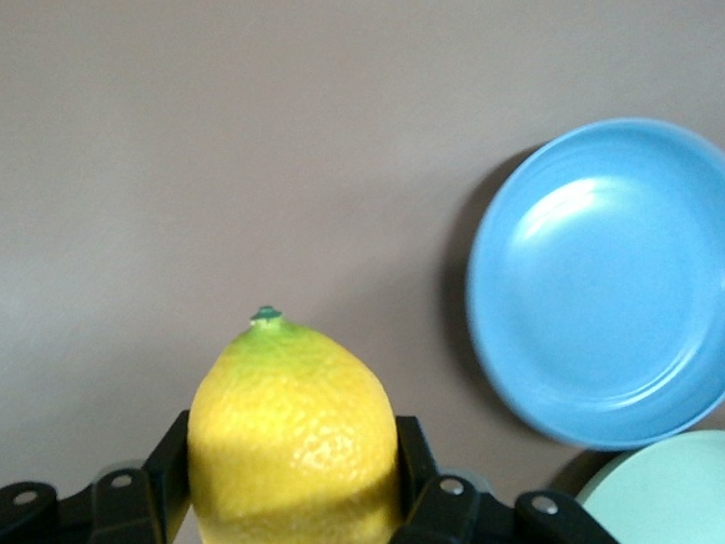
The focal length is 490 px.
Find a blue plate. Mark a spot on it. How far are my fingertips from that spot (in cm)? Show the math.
Where the fingertips would meet: pixel (299, 450), depth: about 16.4 cm
Blue plate: pixel (595, 273), depth: about 29.5 cm
Forward = object depth - fingertip depth = 29.5 - 16.4 = 13.1 cm
Right of the fingertips: about 17.4 cm
Down from the fingertips: about -5.8 cm
Straight-line distance = sqrt(forward^2 + right^2 + down^2) = sqrt(13.1^2 + 17.4^2 + (-5.8)^2) = 22.5 cm
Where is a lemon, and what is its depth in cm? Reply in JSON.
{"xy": [293, 436], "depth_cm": 12.0}
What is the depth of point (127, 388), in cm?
27.1
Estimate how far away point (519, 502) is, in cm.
10.9
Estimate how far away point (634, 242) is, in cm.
29.8
